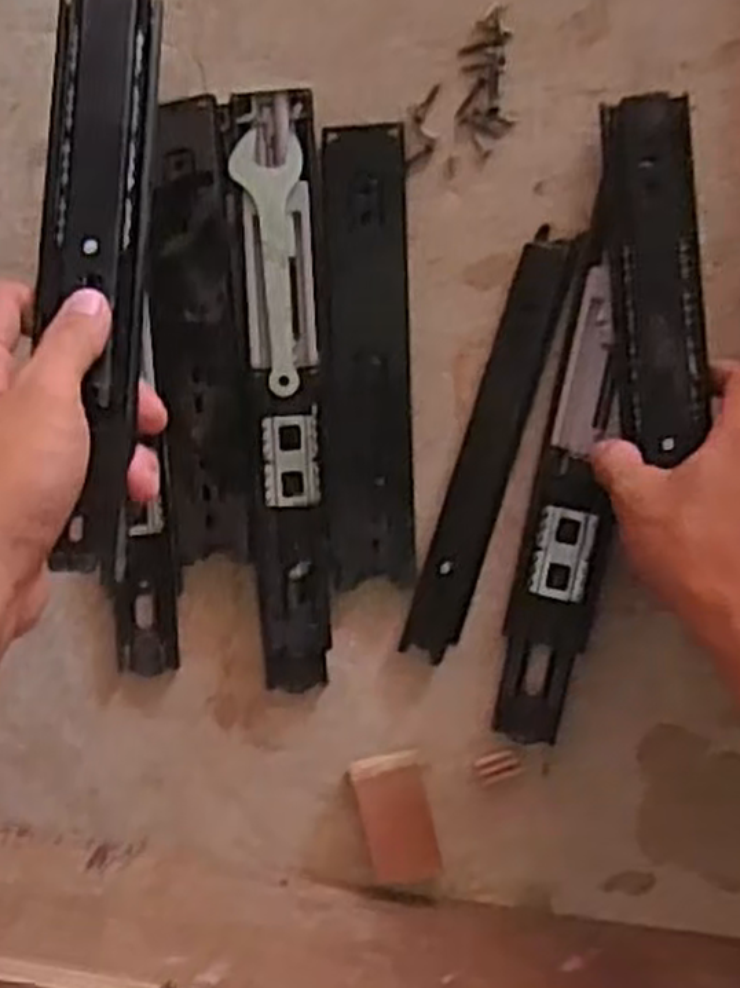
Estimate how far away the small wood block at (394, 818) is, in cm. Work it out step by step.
Endpoints: (381, 754), (409, 885)
Actual size ~ 7.3 cm
Size in pixels = sqrt((409 - 381)**2 + (885 - 754)**2) = 134 px
Focal length ~ 1090 px
Depth = focal length * actual size / size in pixels = 1090 * 7.3 / 134 = 59.4 cm
